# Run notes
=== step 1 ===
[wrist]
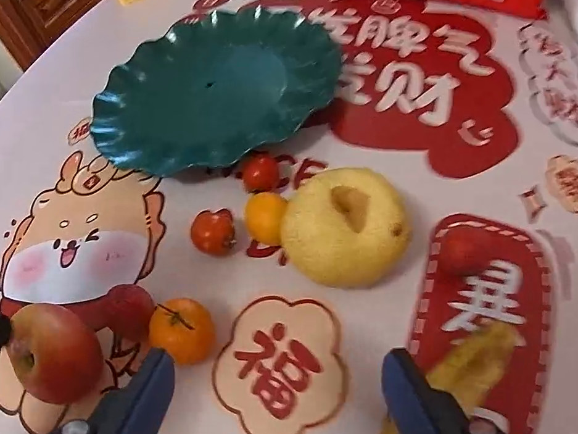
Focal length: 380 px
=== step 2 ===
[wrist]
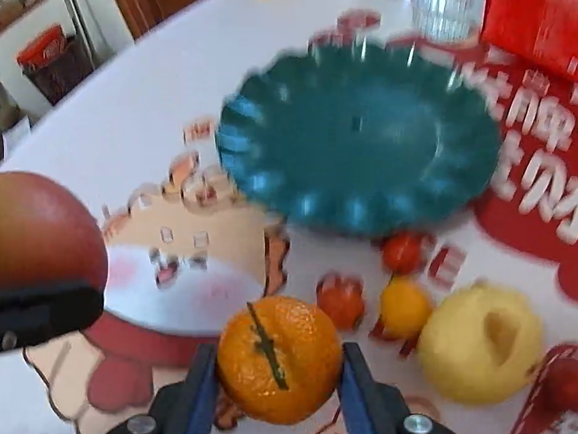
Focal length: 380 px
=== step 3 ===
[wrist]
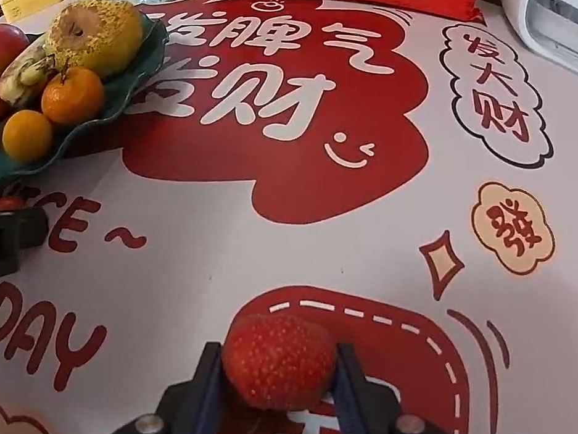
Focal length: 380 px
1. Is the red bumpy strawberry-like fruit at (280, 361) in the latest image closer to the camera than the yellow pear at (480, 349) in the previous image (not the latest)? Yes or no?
Yes.
